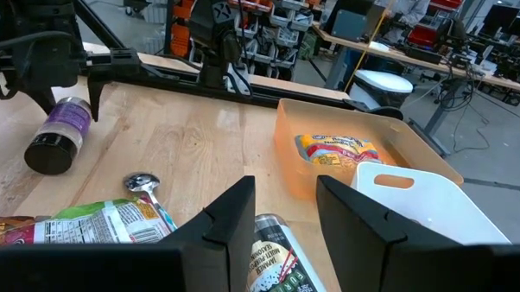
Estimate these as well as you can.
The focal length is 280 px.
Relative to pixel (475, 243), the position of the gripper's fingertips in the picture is higher.
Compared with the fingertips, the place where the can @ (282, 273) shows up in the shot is lower.
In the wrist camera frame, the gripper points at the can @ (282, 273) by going down.
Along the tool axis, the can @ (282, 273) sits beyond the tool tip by 7.2 centimeters.
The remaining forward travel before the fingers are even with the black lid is 18.3 centimeters.
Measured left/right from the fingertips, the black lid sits 23.7 centimeters to the left.
